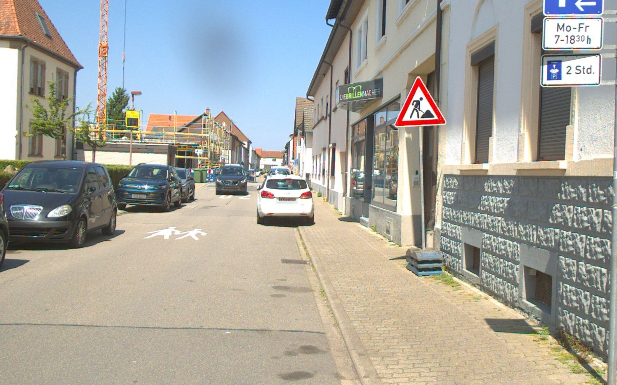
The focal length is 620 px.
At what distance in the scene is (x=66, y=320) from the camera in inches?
247

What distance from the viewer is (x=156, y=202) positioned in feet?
73.2

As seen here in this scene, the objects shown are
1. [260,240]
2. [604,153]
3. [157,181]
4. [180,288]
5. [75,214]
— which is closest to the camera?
[604,153]

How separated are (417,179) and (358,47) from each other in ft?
32.9

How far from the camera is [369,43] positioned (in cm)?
1930

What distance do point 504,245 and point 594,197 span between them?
207cm

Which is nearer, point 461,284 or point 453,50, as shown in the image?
point 461,284

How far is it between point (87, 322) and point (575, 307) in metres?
4.71

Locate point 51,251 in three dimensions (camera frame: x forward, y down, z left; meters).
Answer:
(11.78, 1.05, 4.80)

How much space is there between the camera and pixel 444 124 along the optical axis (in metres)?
9.71

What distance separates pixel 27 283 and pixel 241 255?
178 inches

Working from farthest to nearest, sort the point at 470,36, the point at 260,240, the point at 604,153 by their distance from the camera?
the point at 260,240, the point at 470,36, the point at 604,153

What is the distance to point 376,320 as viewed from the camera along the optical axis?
22.0ft

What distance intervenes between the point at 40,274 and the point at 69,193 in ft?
11.7

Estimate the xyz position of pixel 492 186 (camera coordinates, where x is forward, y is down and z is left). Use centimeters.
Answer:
(790, -7, -237)

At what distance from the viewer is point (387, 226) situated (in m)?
15.0

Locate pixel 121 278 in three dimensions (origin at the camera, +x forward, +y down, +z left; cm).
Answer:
(883, 115, 263)

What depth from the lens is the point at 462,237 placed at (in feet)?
29.5

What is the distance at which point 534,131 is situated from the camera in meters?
6.75

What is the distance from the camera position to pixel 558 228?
6.00 metres

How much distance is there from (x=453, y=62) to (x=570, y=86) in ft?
18.2

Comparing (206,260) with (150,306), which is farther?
(206,260)
